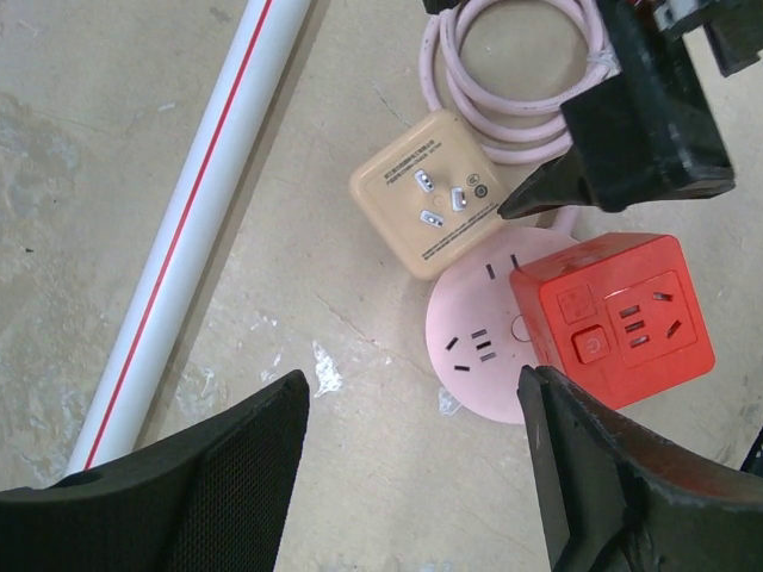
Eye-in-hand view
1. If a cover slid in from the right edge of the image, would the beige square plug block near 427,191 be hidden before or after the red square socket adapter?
after
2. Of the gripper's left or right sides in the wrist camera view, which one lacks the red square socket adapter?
left
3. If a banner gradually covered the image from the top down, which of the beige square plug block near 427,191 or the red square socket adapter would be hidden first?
the beige square plug block
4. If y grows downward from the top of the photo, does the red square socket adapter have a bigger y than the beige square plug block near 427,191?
yes
